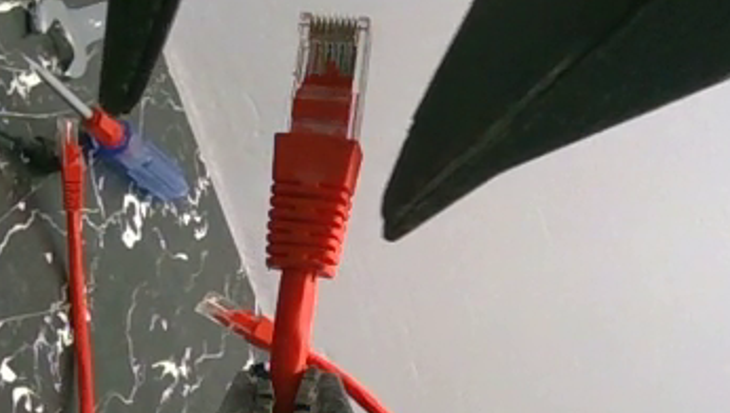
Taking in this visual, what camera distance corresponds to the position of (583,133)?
0.461 feet

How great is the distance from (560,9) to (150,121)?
1.619ft

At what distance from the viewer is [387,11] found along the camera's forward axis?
0.677 meters

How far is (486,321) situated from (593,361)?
9.7 centimetres

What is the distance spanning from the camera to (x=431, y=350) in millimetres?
761

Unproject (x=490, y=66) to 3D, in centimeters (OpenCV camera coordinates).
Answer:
(2.0, -2.3, 15.2)

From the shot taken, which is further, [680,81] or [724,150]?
[724,150]

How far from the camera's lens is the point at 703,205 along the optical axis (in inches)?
27.93

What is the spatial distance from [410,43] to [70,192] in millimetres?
330

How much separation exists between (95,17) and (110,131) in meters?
0.094

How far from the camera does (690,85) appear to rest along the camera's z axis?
13.0cm

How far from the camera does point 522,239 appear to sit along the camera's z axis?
0.727 m

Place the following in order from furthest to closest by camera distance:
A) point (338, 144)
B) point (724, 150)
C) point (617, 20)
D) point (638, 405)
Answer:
point (638, 405)
point (724, 150)
point (338, 144)
point (617, 20)

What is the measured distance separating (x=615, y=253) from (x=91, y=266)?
432 mm

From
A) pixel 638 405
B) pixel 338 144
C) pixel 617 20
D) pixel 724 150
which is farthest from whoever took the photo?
pixel 638 405

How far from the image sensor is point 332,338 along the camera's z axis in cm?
75.9

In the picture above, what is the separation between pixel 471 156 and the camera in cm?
14.8

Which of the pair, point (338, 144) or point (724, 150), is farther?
point (724, 150)

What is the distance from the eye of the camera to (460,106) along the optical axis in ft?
0.510

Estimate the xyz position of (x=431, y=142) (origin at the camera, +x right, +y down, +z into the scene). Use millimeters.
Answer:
(11, -11, 160)

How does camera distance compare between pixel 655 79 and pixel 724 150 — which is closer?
pixel 655 79

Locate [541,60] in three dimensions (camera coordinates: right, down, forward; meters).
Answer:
(0.026, -0.021, 0.137)

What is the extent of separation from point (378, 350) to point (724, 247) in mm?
286
